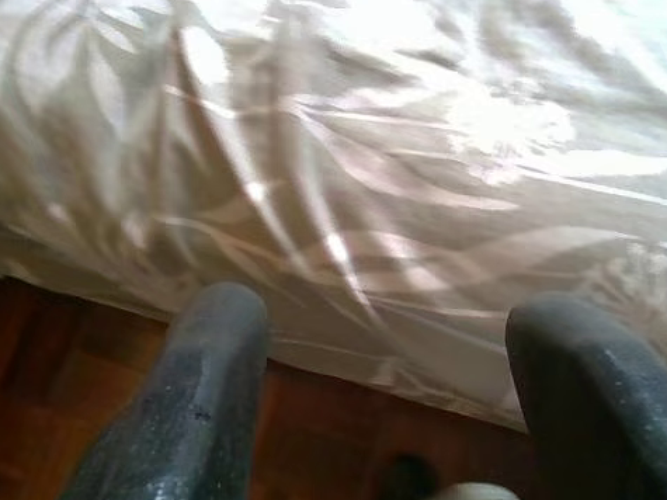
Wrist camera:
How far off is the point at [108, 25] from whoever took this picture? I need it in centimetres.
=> Around 30.6cm.
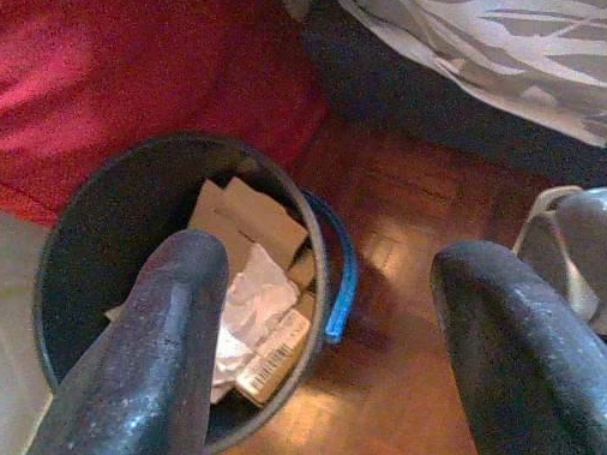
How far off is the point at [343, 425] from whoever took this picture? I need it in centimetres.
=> Around 63.4cm.
